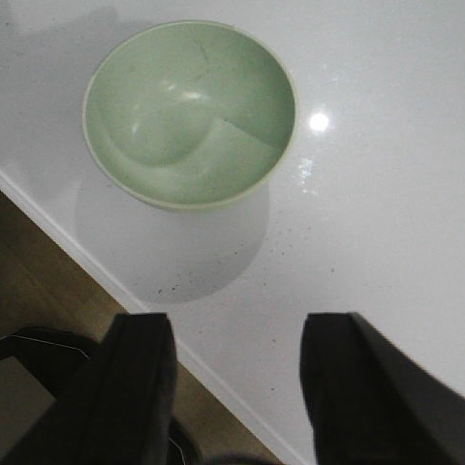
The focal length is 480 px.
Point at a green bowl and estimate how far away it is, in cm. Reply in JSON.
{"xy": [189, 104], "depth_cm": 34.8}
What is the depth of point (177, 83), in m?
0.344
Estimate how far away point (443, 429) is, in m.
0.072
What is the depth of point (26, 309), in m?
1.003
